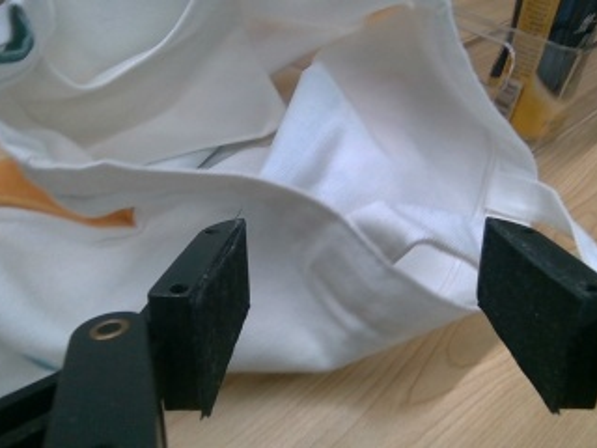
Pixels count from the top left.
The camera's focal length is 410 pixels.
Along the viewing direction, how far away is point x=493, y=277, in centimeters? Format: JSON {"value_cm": 9.0}
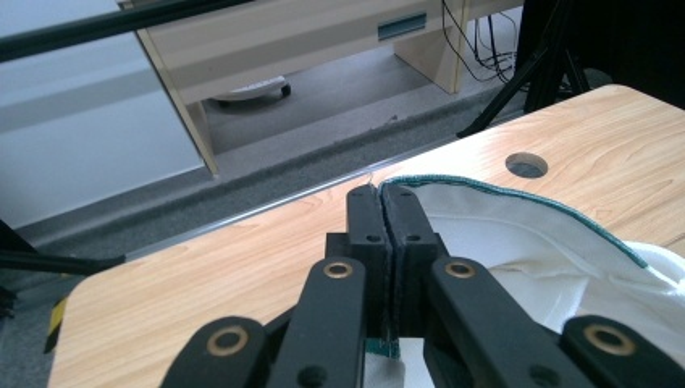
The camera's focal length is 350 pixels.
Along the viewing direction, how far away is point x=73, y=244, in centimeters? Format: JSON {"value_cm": 129.3}
